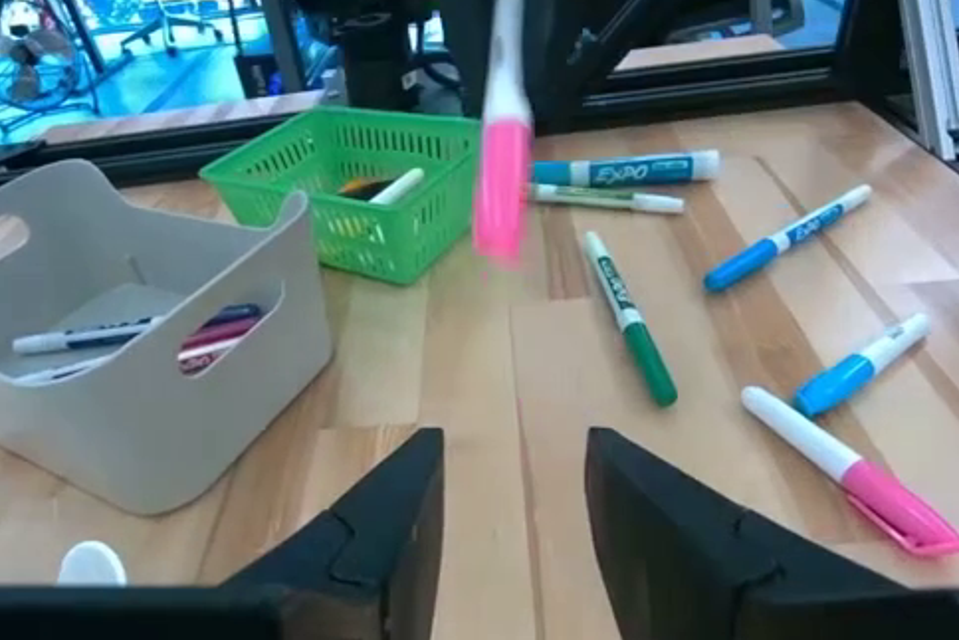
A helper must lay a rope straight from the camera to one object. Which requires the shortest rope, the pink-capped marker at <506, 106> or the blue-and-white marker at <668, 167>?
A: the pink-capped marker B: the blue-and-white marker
A: the pink-capped marker

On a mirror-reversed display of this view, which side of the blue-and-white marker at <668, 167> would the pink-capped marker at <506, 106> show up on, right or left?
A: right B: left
A: right

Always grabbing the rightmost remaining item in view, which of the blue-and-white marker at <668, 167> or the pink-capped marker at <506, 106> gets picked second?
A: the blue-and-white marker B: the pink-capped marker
B: the pink-capped marker

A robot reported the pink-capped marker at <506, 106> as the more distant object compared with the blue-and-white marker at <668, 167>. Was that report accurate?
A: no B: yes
A: no

